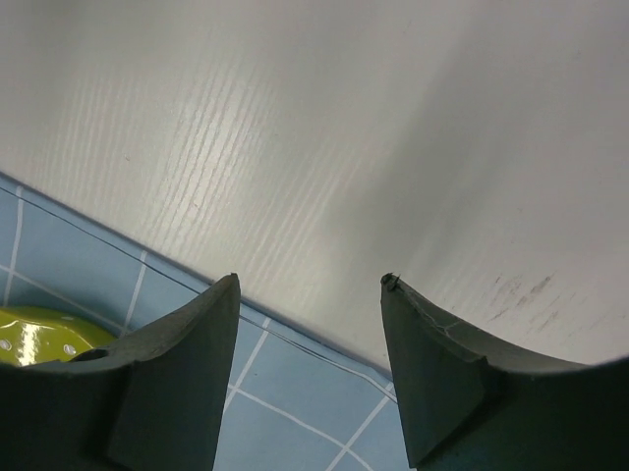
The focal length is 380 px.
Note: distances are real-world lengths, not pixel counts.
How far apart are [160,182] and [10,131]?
9.1cm

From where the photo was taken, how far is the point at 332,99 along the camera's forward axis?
181mm

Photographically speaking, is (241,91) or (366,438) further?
(366,438)

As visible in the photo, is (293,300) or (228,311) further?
(293,300)

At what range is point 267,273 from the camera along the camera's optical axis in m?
0.218

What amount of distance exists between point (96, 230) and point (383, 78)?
0.181 m

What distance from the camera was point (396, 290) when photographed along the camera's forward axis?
0.123 metres

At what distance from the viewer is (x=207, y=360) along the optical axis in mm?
102

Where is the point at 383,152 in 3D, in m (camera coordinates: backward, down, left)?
(-0.186, -0.041, -0.034)

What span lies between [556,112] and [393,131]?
0.071 metres

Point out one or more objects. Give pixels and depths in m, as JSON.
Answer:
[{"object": "blue grid cloth", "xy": [295, 392], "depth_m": 0.241}]

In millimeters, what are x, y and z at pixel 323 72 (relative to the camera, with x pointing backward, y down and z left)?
(-177, -77, -4)

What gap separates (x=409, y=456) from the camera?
107 millimetres

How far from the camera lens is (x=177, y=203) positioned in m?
0.212

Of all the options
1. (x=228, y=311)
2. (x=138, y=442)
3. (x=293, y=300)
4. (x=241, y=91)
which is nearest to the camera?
(x=138, y=442)

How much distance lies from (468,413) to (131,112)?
0.667 feet

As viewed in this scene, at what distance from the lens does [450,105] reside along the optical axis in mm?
174

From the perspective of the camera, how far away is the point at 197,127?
0.641ft
